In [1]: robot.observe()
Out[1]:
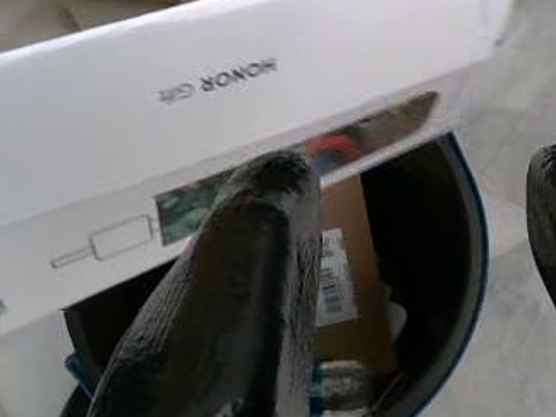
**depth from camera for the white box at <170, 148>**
Roughly 27.1 centimetres from the viewpoint.

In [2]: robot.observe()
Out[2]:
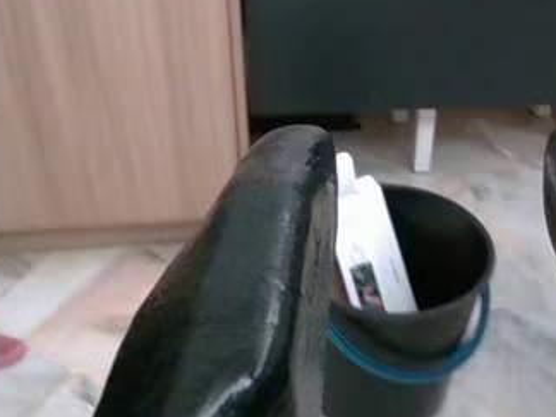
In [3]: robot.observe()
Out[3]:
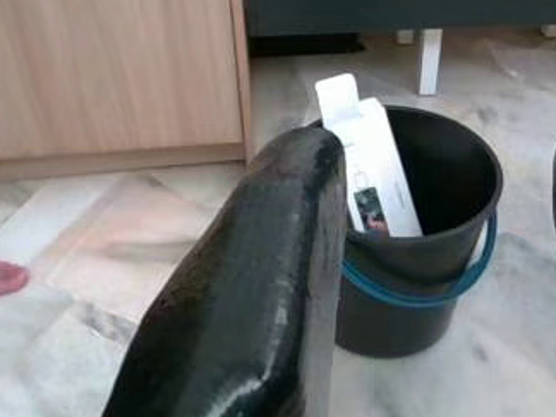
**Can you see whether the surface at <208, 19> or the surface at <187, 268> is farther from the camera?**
The surface at <208, 19> lies farther out.

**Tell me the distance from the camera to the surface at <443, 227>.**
Around 105.2 centimetres.

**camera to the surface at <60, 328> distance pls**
Roughly 109.2 centimetres from the viewpoint.

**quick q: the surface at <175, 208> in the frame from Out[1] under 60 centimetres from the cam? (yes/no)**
yes

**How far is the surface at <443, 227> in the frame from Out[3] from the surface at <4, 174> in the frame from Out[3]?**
Roughly 80.4 centimetres.

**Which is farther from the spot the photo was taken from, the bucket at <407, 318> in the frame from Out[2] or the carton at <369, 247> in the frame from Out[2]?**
I'd go with the carton.

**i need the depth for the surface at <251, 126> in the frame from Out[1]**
About 28.2 centimetres from the camera.

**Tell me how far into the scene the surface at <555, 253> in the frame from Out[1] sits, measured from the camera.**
The camera is 8.5 centimetres from the surface at <555, 253> in the frame from Out[1].

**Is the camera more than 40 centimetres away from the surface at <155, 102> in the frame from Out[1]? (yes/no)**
no

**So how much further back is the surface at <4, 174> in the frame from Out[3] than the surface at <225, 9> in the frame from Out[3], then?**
The gap is 22.7 centimetres.

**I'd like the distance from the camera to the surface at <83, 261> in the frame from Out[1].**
It's 29.8 centimetres away.

